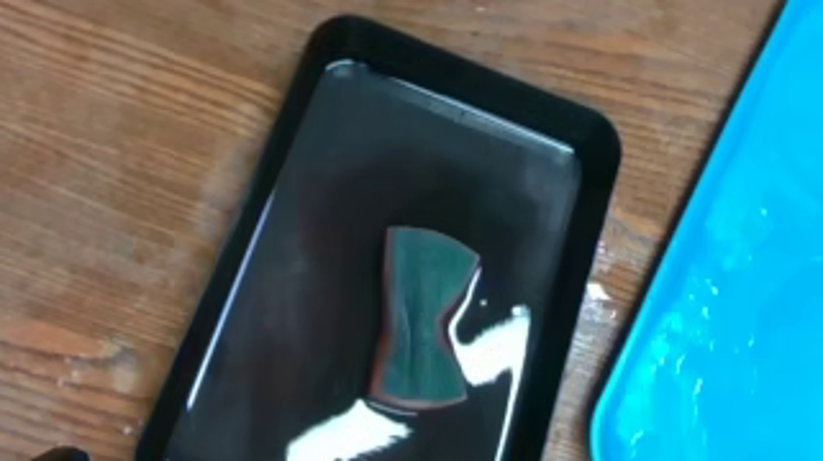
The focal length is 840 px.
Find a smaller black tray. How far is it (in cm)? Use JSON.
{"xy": [419, 144], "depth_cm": 48.6}
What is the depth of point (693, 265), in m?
0.511
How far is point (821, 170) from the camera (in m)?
0.555
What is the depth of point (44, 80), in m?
0.442
